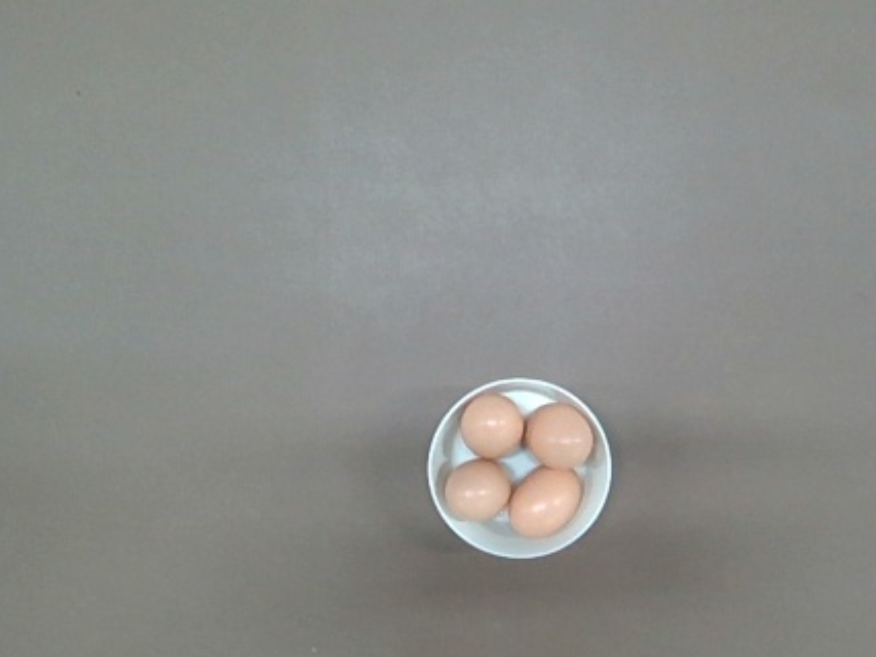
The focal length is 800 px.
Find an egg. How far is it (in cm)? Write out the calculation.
Location: (544, 501)
Endpoints: (539, 537), (550, 468)
Size in pixels = sqrt((550 - 539)**2 + (537 - 468)**2) = 70 px
Actual size ~ 4.6 cm
Distance from the camera = focal length * actual size / size in pixels = 800 * 4.6 / 70 = 52.6 cm
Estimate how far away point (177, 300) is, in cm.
55.1
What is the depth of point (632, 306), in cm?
55.5
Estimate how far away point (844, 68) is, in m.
0.535
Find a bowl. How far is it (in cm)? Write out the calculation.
Location: (491, 536)
Endpoints: (427, 468), (612, 468)
Size in pixels = 612 - 427 = 185 px
Actual size ~ 12.3 cm
Distance from the camera = focal length * actual size / size in pixels = 800 * 12.3 / 185 = 53.2 cm
